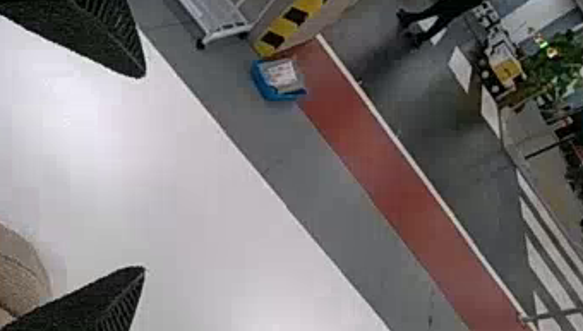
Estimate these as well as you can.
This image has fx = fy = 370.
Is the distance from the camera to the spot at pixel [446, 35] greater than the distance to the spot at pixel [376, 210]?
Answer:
yes
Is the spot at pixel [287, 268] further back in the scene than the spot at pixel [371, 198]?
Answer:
no
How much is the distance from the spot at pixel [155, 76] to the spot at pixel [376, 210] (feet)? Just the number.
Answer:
6.6
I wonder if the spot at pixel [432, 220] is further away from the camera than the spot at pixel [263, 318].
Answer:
yes
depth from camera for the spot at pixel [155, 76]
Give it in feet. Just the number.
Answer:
1.3
